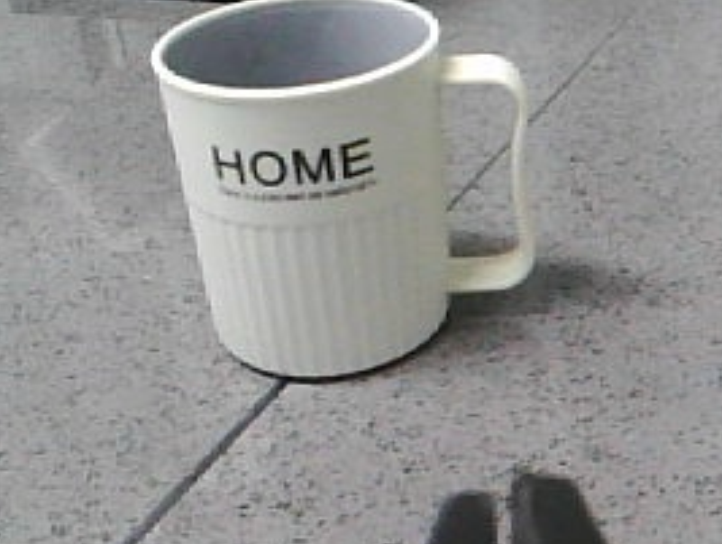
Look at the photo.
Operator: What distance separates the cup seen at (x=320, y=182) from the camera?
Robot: Roughly 36.8 centimeters from the viewpoint.
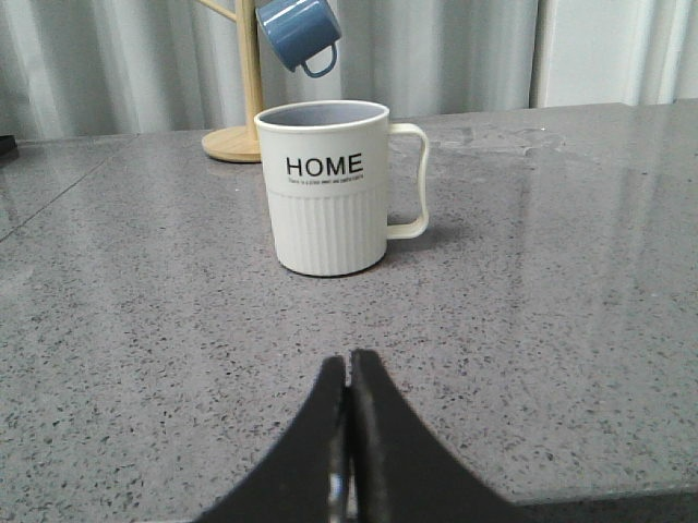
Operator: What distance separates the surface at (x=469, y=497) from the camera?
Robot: Roughly 6.4 centimeters from the viewpoint.
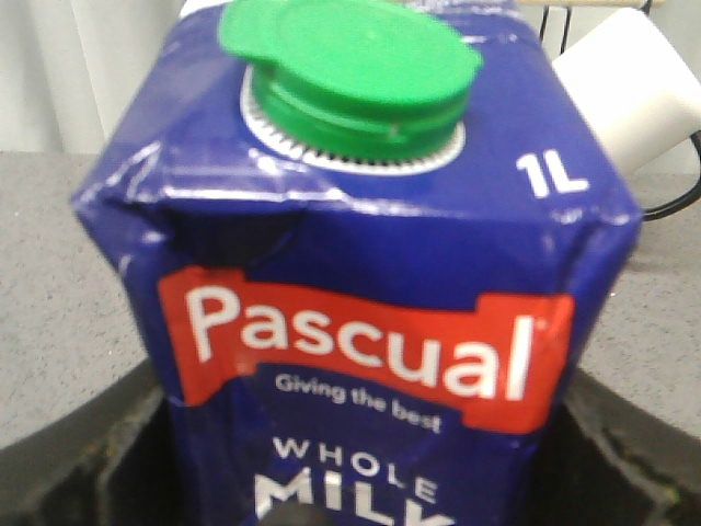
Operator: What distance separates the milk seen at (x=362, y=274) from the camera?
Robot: Roughly 6.0 centimeters from the viewpoint.
